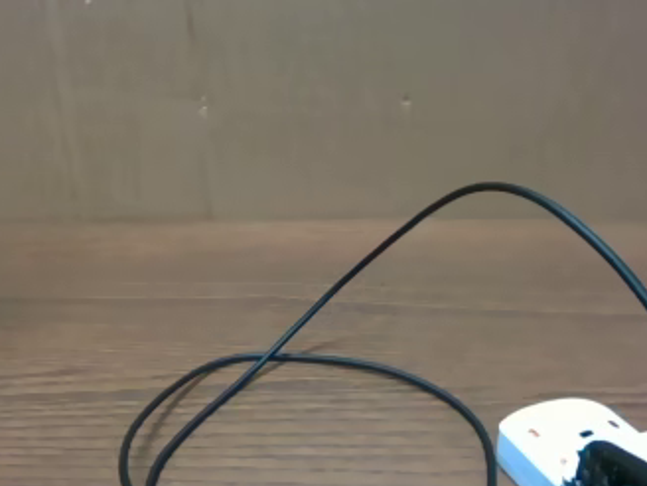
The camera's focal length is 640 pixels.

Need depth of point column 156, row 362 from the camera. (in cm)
43.0

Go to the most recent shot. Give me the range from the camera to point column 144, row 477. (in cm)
33.8

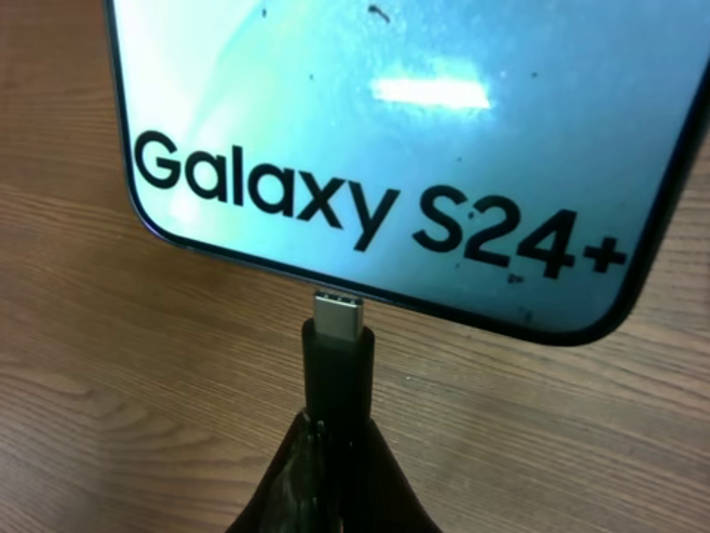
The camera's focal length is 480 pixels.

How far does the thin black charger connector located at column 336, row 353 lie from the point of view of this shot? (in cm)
8.1

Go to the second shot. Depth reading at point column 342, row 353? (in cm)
8.1

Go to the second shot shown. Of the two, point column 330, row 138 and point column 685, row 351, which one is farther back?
point column 685, row 351

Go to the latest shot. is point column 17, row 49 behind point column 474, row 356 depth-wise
Yes.

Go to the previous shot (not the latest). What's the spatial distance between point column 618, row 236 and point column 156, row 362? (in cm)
40.4

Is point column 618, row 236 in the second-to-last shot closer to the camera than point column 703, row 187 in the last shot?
No.

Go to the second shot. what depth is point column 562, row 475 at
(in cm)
30.5

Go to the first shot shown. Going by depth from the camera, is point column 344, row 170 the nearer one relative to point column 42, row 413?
No.

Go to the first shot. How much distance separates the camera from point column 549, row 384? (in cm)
39.9

